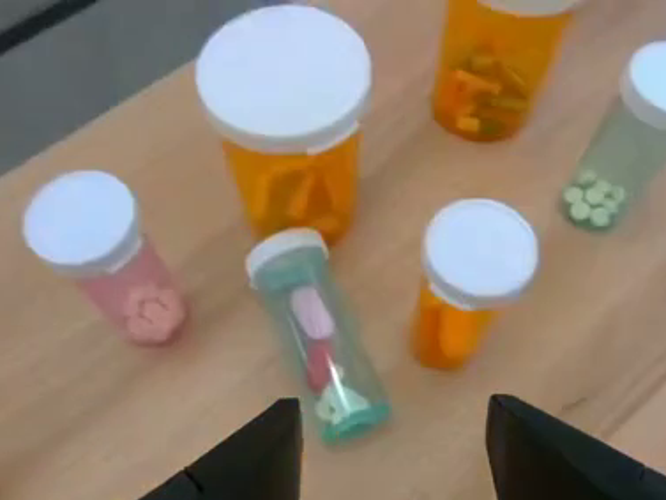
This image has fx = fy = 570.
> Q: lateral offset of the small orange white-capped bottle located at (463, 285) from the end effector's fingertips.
Right: 0.7 inches
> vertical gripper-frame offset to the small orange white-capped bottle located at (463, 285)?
Up: 0.8 inches
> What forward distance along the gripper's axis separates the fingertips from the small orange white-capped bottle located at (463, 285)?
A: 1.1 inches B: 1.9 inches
A
